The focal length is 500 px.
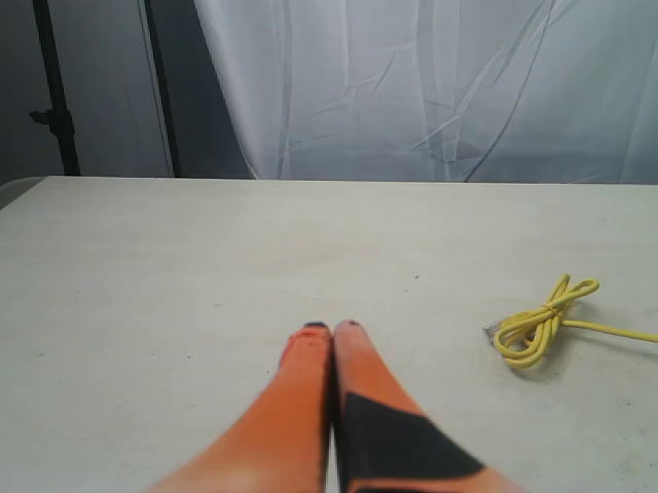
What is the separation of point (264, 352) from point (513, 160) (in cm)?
51.4

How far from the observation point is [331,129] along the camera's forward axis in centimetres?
73.4

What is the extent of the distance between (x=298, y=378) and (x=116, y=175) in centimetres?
99.6

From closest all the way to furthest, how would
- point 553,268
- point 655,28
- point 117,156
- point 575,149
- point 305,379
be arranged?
1. point 305,379
2. point 553,268
3. point 655,28
4. point 575,149
5. point 117,156

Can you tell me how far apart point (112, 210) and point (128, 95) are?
0.417 m

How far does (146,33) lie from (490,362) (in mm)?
818

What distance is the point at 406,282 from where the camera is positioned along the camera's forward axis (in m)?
0.474

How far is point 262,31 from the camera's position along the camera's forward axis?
2.219 feet

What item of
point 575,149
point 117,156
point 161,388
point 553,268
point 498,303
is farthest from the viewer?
point 117,156

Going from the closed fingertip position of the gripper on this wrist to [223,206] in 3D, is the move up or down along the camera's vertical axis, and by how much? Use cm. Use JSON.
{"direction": "up", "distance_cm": 5.2}

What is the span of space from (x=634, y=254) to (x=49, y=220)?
0.631 metres

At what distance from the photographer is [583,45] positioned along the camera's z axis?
0.659 meters

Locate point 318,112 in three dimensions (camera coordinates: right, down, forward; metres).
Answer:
(-0.013, -0.159, 0.723)

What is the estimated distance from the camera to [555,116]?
0.706 metres

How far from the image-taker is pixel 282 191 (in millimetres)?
650

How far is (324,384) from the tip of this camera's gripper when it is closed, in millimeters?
30

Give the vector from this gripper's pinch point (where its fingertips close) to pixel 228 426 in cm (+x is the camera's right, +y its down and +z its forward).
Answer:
(-6.6, 10.1, 21.3)

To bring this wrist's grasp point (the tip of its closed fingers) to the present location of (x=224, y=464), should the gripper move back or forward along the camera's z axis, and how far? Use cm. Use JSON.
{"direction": "back", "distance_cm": 5.5}

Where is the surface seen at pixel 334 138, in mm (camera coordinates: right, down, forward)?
(11, -125, 740)

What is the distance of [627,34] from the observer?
64.8 cm

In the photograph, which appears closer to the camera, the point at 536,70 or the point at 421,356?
the point at 421,356

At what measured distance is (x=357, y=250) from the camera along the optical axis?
0.525m

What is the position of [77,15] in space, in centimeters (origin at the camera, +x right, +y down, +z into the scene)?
(-41.6, -34.7, 85.3)

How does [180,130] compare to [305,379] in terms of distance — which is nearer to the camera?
[305,379]

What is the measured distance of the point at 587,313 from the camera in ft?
1.426

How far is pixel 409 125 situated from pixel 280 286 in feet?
1.211

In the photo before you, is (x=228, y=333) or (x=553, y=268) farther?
(x=553, y=268)
